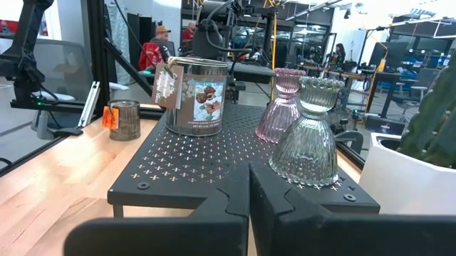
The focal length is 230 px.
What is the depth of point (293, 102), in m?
0.303
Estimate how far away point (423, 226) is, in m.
0.035
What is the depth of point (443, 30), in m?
3.813
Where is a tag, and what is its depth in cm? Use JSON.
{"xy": [110, 117], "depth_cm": 55.1}
